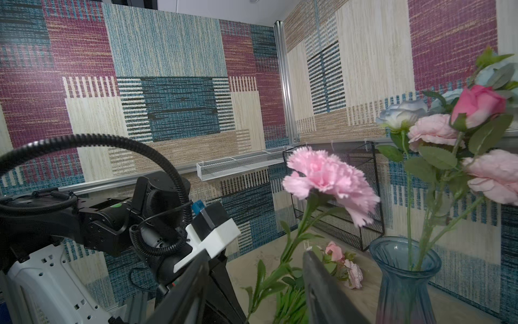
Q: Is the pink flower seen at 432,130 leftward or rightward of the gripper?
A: Right
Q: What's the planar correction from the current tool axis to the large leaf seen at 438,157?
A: Right: 28.3 cm and down: 3.5 cm
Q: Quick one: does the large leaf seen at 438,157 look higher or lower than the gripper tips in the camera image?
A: Higher
